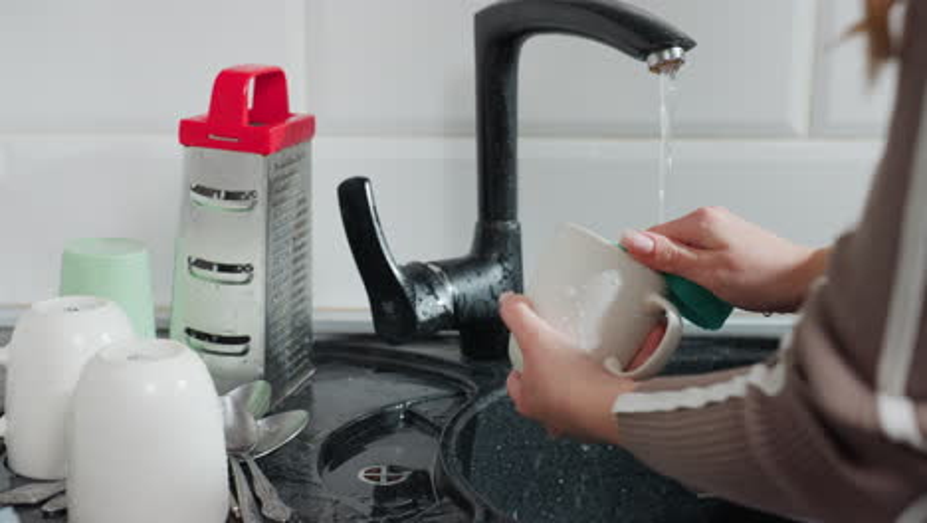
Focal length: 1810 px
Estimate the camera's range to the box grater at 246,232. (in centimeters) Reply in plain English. Measured from the camera, the box grater at 246,232 is 132.4 centimeters away.
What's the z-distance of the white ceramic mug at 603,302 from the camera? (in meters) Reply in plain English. The white ceramic mug at 603,302 lies at roughly 1.198 meters from the camera.
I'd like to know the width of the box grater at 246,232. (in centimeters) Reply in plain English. The real width of the box grater at 246,232 is roughly 9.7 centimeters.
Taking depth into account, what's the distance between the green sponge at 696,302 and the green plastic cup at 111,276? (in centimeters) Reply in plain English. Going straight from the green sponge at 696,302 to the green plastic cup at 111,276 covers 43.0 centimeters.
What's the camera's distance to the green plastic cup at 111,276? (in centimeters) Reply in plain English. The green plastic cup at 111,276 appears at a camera distance of 133.6 centimeters.
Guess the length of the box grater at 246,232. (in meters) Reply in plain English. Judging from the image, the box grater at 246,232 is about 0.232 meters long.
